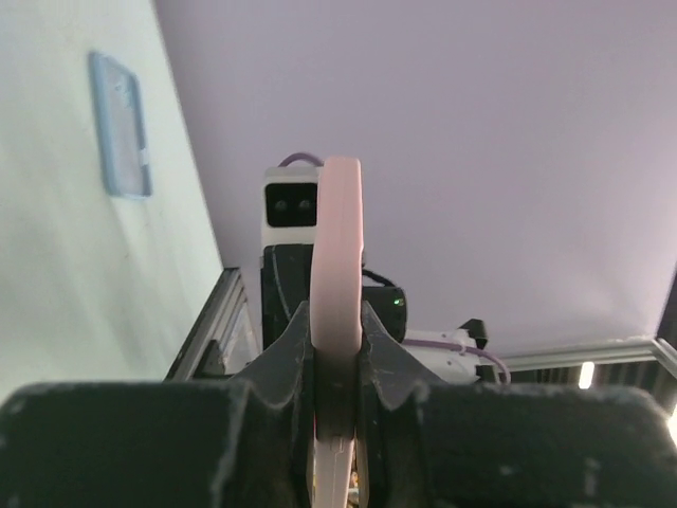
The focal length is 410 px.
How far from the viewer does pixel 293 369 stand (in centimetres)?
8.4

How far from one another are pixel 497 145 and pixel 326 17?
0.367 metres

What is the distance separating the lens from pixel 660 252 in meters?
0.852

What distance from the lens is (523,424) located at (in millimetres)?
32

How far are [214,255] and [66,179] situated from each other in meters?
0.374

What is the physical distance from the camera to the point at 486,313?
912mm

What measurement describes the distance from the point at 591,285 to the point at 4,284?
0.980m

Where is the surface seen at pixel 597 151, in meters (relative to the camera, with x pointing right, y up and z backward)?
(0.469, 0.194, -0.754)

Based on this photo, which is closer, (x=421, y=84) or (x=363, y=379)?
(x=363, y=379)

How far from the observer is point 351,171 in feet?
0.423

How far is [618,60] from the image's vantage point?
0.686 metres

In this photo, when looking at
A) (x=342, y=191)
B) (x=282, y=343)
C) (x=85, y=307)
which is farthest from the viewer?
(x=85, y=307)

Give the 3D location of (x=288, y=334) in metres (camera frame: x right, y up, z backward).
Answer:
(-0.014, -0.020, -0.106)

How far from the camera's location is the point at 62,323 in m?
0.345

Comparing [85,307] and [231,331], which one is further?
[231,331]

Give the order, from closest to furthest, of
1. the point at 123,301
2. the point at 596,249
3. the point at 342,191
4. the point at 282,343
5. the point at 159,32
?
the point at 282,343 < the point at 342,191 < the point at 123,301 < the point at 159,32 < the point at 596,249

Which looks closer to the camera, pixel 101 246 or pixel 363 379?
pixel 363 379

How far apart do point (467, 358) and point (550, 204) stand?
0.455 m

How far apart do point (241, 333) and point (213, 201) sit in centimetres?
26.9

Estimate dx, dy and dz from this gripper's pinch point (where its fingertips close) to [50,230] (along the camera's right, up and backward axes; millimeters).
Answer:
(-242, 40, -193)

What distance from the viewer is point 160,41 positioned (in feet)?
1.929

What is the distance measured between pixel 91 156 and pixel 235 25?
370 mm

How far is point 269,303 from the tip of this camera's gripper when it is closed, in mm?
160

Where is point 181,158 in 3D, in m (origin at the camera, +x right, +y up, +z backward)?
(-0.245, 0.151, -0.626)

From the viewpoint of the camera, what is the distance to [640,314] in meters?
0.924

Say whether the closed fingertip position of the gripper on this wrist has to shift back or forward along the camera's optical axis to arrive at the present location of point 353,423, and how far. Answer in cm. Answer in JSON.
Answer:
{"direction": "back", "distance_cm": 3.7}

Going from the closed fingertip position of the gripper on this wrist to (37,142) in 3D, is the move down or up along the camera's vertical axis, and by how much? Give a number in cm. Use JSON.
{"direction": "up", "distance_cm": 11.3}
